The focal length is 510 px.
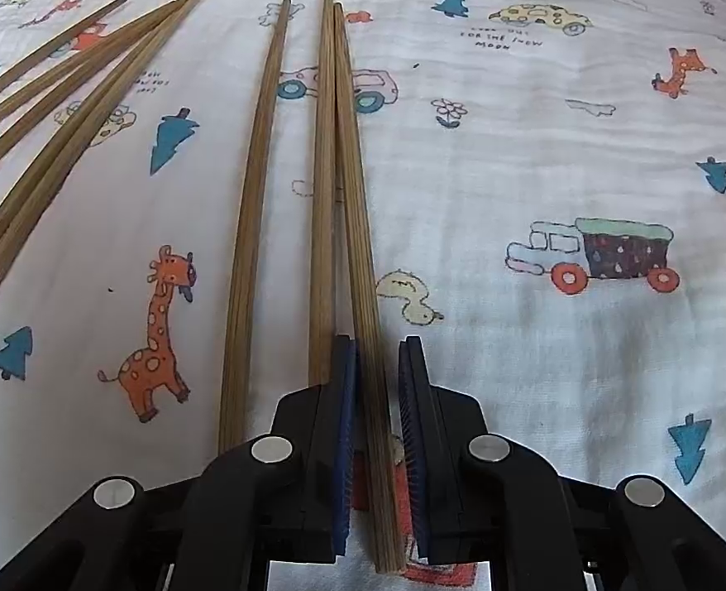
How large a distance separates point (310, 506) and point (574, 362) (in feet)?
0.276

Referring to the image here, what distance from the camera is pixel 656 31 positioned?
0.684ft

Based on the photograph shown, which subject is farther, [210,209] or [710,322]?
[210,209]

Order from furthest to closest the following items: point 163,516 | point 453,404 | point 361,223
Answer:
point 361,223 → point 453,404 → point 163,516

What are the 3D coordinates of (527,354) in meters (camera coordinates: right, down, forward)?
(0.043, 0.016, 0.130)

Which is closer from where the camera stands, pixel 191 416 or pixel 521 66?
pixel 191 416

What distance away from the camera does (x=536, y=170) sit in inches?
6.38

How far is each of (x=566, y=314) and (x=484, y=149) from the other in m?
0.067

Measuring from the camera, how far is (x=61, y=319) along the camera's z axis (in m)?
0.140

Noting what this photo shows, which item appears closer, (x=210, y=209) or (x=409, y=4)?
(x=210, y=209)

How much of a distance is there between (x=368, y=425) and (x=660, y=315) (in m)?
0.089

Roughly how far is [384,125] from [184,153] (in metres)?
0.074

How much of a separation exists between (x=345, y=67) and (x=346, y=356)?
0.130 m

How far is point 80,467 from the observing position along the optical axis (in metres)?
0.117

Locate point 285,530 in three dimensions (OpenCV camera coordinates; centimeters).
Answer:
(-1.1, 3.6, 7.0)

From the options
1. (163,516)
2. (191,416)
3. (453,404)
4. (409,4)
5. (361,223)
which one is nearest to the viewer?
(163,516)

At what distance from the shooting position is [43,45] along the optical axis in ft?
0.725

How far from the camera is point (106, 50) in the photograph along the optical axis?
212 mm

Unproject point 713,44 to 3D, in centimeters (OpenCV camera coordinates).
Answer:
(19.4, -13.0, 20.5)

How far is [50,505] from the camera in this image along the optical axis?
0.111 m

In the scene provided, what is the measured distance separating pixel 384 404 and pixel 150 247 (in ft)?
0.290

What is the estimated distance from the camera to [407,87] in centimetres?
18.7

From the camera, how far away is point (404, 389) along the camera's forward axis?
105 millimetres
